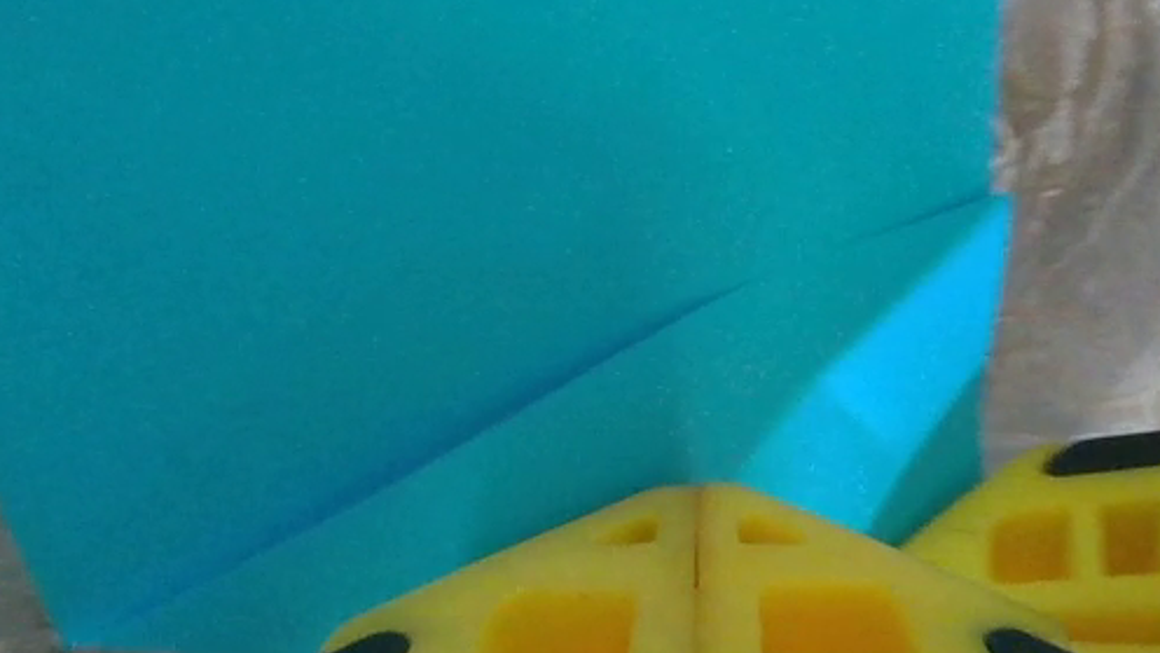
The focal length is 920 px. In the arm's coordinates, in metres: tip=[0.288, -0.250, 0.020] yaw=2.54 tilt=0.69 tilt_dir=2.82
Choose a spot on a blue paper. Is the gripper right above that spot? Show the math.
Blue paper: pixel (424, 15)
Spot straight below the gripper: (679, 529)
Gap right in the image ≈ -0.023 m
Gap up in the image ≈ 0.053 m
Image right, in the arm's axes = (cos(yaw), sin(yaw)) = (cos(2.54), sin(2.54)) = (-0.824, 0.566)
Image up, in the arm's axes = (-sin(yaw), cos(yaw)) = (-0.566, -0.824)
Move = gap right × image right + gap up × image up = -0.023 × (-0.824, 0.566) + 0.053 × (-0.566, -0.824) = (-0.011, -0.057) m
New position = tip + move = (0.288, -0.250) + (-0.011, -0.057) = (0.277, -0.307) m
Distance to move = √((-0.011)² + (-0.057)²) = 0.058 m
Lined up (within 0.02 m)? 0.058 ≥ 0.02, so no
